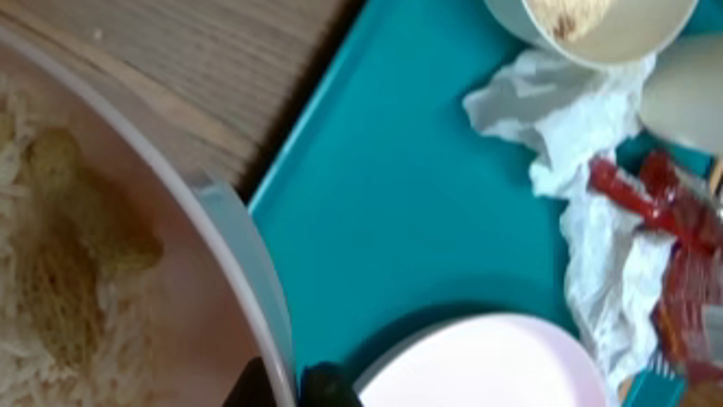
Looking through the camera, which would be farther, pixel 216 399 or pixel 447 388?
pixel 447 388

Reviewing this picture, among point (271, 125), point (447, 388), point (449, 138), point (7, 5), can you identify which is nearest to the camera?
point (7, 5)

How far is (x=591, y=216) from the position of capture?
1.265 ft

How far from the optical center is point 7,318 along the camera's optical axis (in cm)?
11.8

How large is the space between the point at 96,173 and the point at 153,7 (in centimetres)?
18.3

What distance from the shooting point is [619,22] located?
0.358 metres

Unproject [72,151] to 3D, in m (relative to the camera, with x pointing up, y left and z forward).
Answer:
(0.009, 0.048, 0.114)

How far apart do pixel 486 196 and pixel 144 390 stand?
0.272 m

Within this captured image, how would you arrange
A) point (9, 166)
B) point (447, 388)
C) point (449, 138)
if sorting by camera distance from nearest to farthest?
point (9, 166), point (449, 138), point (447, 388)

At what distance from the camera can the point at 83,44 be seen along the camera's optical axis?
0.879 ft

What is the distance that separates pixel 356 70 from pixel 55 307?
0.732 feet

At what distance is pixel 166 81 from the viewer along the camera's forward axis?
0.287 meters

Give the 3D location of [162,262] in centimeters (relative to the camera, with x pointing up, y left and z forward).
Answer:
(-1.0, 3.4, 11.8)

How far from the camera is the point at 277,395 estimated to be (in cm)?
7.9

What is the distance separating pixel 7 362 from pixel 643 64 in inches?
13.01

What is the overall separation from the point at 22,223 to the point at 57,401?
0.032m

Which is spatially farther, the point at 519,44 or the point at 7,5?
the point at 519,44

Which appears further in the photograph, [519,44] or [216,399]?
[519,44]

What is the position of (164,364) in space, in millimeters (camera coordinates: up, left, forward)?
(-27, 34, 121)

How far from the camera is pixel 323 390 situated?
0.273ft

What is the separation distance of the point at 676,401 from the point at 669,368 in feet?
0.126

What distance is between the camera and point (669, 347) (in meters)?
0.419

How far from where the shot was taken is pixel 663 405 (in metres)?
0.451
